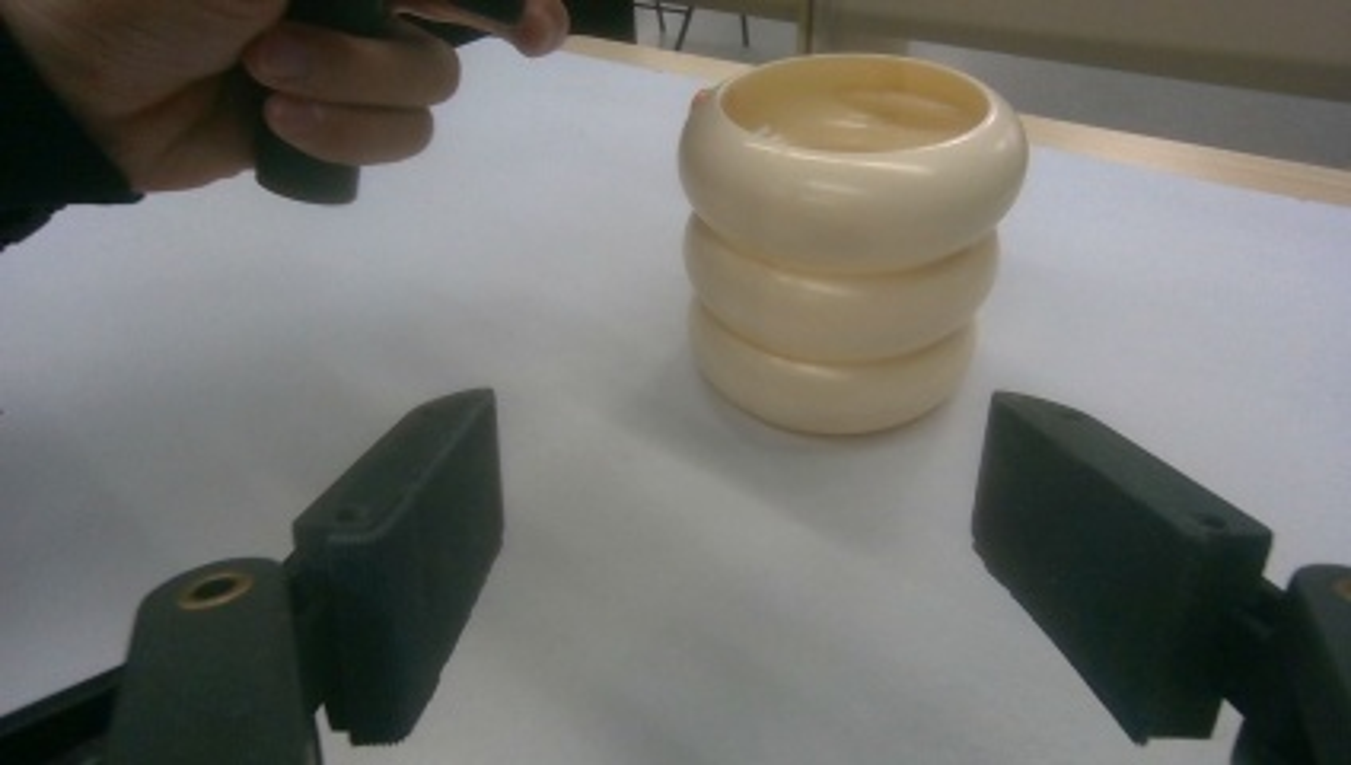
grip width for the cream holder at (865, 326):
9.3 cm
